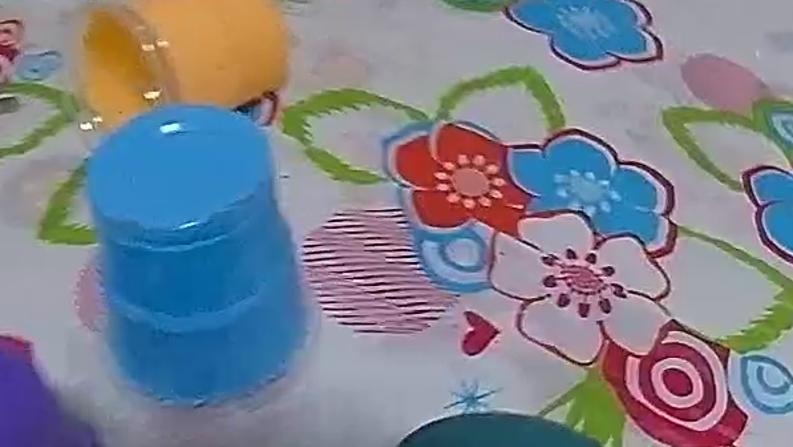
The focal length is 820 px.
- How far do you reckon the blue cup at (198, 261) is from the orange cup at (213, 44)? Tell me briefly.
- Best guess: 13.3 cm.
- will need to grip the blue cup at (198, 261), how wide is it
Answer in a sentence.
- It's about 5.7 cm across.
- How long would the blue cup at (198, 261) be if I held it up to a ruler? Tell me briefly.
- Around 9.1 cm long.
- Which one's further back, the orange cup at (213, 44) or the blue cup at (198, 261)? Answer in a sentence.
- The farther one is the orange cup.
